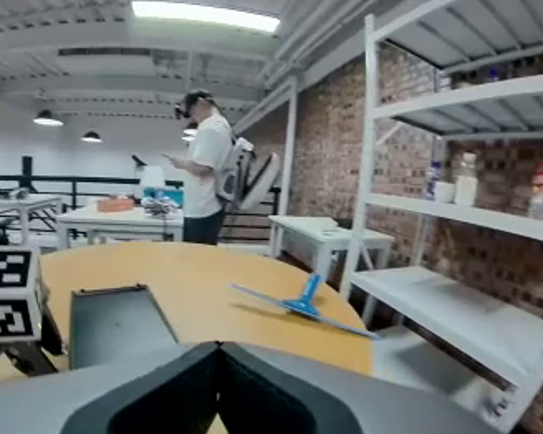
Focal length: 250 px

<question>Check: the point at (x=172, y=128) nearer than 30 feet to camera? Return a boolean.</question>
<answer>True</answer>
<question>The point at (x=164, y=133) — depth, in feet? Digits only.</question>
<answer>13.4</answer>
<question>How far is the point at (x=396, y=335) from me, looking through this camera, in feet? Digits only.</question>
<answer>4.3</answer>
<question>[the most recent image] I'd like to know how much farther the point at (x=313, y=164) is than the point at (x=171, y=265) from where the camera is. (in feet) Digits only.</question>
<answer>6.1</answer>
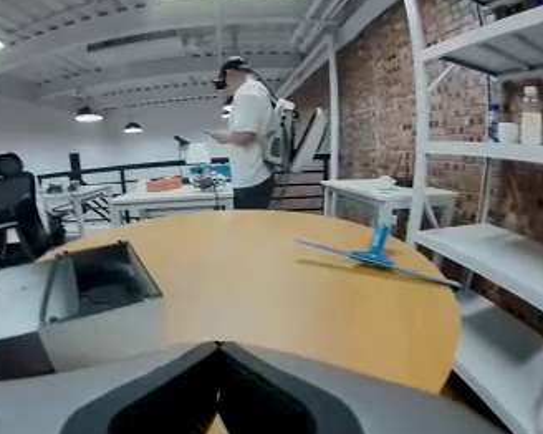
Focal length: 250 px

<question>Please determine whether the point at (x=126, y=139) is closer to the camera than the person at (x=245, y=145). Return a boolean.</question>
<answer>False</answer>
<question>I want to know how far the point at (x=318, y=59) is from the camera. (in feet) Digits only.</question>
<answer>9.4</answer>
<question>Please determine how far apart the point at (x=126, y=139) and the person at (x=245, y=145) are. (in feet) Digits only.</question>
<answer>12.5</answer>
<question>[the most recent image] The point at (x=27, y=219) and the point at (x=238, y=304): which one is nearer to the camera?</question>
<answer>point at (x=238, y=304)</answer>
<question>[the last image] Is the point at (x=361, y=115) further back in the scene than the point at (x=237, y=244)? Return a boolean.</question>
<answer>True</answer>
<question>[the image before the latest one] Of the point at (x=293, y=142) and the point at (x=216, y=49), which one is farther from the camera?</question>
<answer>point at (x=293, y=142)</answer>
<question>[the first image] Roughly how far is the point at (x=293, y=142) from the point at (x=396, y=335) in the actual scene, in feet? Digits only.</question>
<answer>7.5</answer>
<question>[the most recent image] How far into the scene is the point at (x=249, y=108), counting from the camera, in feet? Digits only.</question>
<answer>4.0</answer>
